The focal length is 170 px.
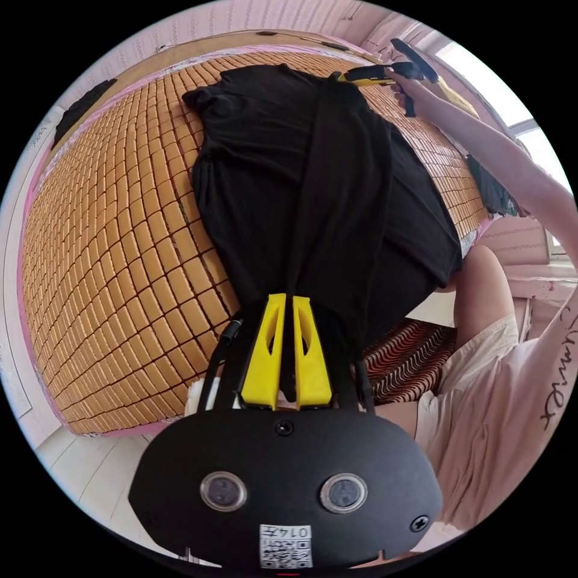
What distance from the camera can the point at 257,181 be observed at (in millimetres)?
190

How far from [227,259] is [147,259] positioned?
0.376ft

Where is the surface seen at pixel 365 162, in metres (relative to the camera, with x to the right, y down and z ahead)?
(0.127, -0.224, 0.217)

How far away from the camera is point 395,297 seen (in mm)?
240

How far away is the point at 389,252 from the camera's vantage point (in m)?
0.232

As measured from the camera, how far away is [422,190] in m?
0.249

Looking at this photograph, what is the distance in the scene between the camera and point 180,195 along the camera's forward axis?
17.6 cm

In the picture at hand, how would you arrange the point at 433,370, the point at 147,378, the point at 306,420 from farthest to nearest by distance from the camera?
the point at 433,370 → the point at 147,378 → the point at 306,420

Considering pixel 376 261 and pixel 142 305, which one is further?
pixel 376 261

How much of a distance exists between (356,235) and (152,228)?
0.282 metres

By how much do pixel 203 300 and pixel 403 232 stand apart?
312 mm

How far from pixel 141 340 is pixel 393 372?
52.9 cm

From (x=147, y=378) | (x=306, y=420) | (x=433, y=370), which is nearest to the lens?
(x=306, y=420)

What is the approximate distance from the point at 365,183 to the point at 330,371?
0.275m

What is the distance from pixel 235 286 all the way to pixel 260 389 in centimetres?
14.6

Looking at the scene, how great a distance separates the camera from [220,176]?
0.584ft

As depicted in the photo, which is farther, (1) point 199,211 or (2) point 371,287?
(2) point 371,287

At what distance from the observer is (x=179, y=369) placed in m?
0.182

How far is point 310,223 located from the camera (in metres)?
0.210

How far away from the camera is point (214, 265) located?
0.191 m

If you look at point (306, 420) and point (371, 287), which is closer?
point (306, 420)

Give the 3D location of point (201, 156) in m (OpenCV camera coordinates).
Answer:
(-0.121, -0.190, 0.166)

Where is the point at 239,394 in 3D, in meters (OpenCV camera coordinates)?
(-0.021, 0.041, 0.061)
